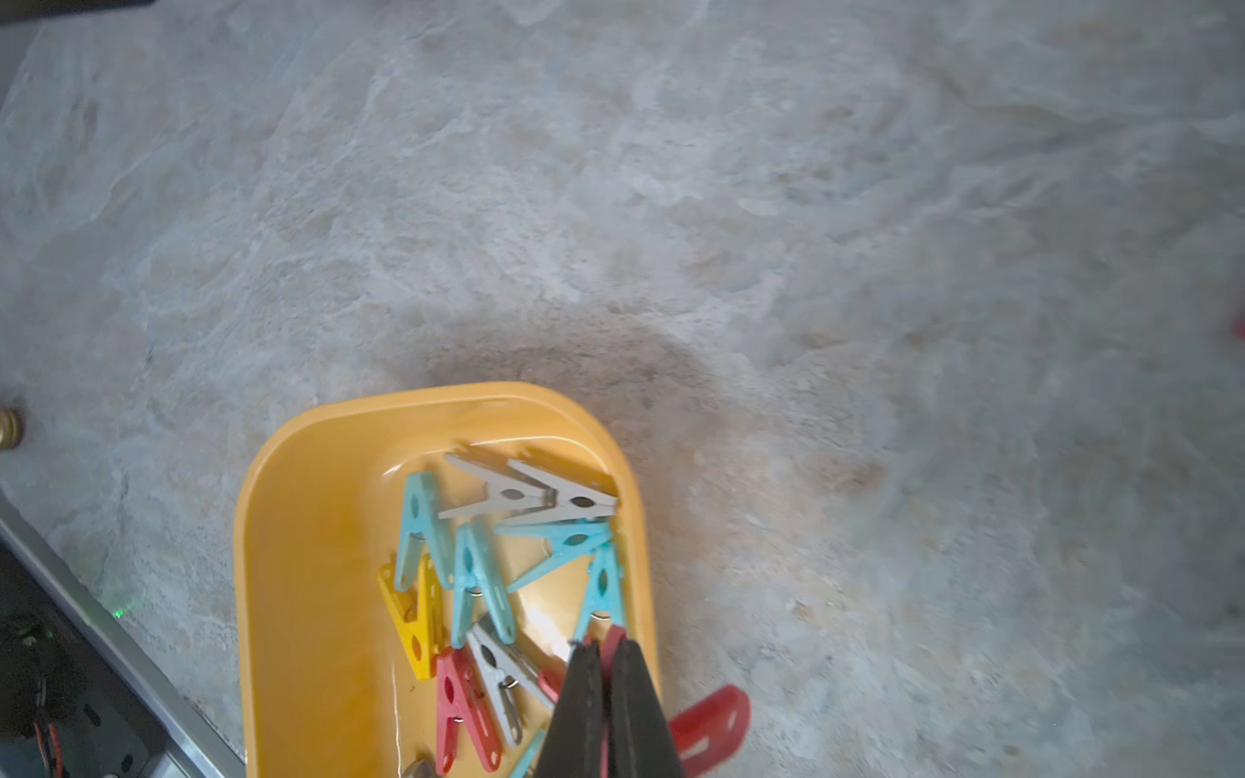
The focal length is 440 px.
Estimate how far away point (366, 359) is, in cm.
24.1
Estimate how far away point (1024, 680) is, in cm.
17.7
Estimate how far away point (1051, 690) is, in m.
0.17
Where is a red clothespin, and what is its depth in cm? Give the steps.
Pixel: (460, 706)
Opposite edges: (437, 712), (487, 711)
Span in pixels = √((487 − 437)² + (712 − 711)²) = 50 px
Physical span ≈ 2.4 cm
Distance from the camera = focal length × physical span ÷ span in pixels = 440 × 2.4 ÷ 50 = 21.1 cm
